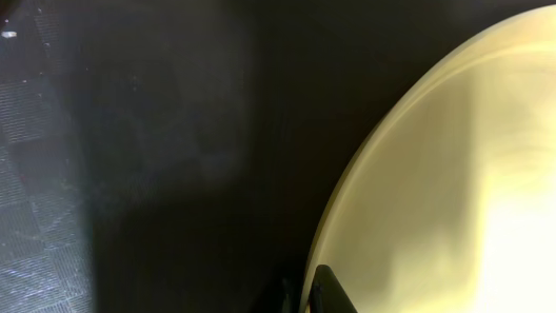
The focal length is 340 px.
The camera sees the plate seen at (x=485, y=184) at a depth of 11.2 cm.
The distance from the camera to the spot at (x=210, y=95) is 8.5 cm.
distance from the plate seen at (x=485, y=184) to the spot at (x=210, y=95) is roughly 9.4 cm
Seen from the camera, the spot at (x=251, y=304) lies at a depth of 9.3 cm.
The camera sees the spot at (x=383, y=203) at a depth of 10.2 cm.
